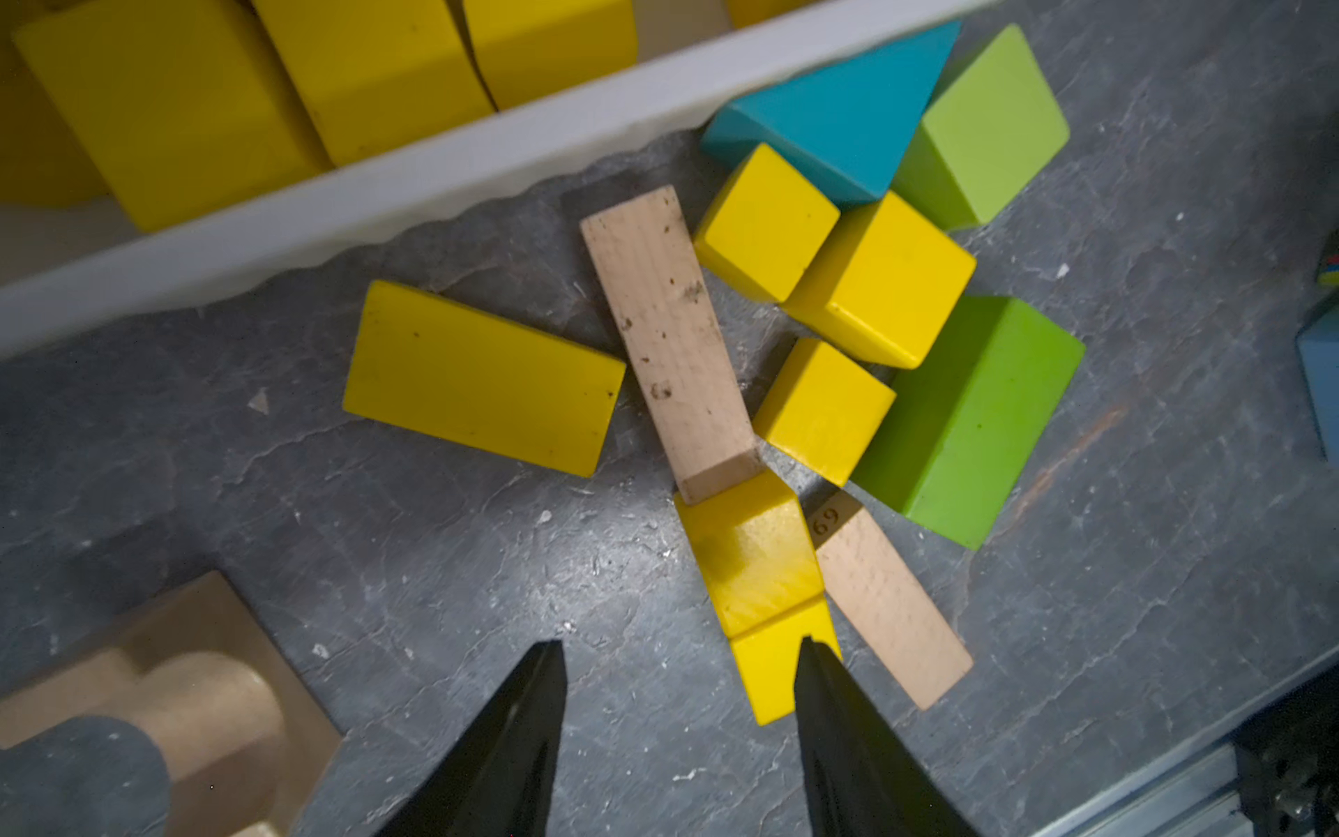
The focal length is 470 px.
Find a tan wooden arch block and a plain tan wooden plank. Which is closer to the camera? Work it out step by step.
Tan wooden arch block: at (196, 689), depth: about 11.7 cm
Plain tan wooden plank: at (888, 602), depth: about 14.7 cm
Compare the depths: 11.7 < 14.7
Answer: tan wooden arch block
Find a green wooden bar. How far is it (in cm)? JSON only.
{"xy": [971, 420], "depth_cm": 12.3}
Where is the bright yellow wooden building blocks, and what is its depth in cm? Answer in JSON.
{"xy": [768, 674], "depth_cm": 12.7}
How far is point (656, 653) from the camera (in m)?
0.150
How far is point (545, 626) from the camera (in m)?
0.141
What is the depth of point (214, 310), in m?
0.111
